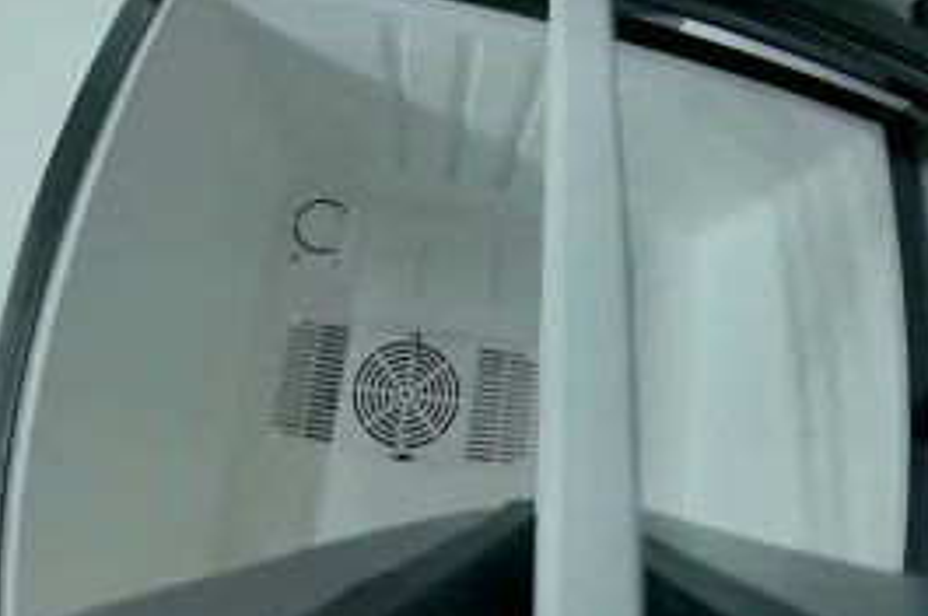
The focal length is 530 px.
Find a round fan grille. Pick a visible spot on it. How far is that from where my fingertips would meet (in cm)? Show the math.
Where the fingertips would meet: at (578, 483), depth ≈ 11.0 cm
Round fan grille: at (404, 386), depth ≈ 38.7 cm
Ahead = object depth - fingertip depth = 38.7 - 11.0 = 27.7 cm
Right of the fingertips ≈ -11.2 cm
Down from the fingertips ≈ 5.8 cm
Total distance = √(ahead² + right² + down²) = √(27.7² + (-11.2)² + 5.8²) = 30.4 cm
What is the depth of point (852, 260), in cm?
29.4
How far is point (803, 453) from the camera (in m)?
0.300
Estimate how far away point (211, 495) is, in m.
0.297
